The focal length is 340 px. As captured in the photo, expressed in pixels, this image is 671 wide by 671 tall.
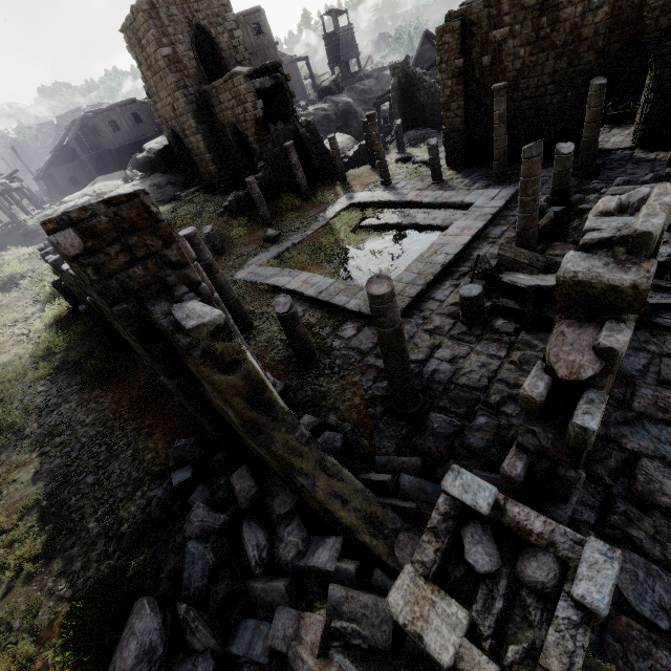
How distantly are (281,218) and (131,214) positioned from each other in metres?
16.2

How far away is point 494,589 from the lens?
9.87ft

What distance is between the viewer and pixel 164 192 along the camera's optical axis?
26.8 m

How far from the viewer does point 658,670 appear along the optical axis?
151 inches

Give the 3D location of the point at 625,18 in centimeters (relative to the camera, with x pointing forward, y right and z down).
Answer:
(1277, 1103, -1207)

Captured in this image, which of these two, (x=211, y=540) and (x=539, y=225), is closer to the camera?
(x=211, y=540)

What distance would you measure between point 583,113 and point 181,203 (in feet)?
79.3

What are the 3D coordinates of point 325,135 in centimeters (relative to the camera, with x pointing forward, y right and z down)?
(3312, -98, -1972)

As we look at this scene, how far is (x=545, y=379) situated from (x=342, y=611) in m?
3.83

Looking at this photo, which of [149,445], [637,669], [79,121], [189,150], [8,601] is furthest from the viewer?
[79,121]

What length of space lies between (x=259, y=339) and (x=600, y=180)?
45.1 ft

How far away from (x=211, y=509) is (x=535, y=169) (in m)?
11.2

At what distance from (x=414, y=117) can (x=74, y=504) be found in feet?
112

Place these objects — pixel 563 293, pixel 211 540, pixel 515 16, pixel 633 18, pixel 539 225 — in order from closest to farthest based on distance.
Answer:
pixel 563 293 → pixel 211 540 → pixel 539 225 → pixel 633 18 → pixel 515 16

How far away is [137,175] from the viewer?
28.7 m

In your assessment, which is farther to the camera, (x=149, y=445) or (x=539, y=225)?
(x=539, y=225)

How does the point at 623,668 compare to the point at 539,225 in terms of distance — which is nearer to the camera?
the point at 623,668

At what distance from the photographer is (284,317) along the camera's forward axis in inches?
344

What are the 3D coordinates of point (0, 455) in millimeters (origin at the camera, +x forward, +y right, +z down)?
(9531, -9516, 3410)

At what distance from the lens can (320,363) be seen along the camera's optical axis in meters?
9.77

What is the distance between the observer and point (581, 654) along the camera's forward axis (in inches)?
93.1

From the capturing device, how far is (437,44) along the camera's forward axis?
658 inches

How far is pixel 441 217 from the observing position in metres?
15.7
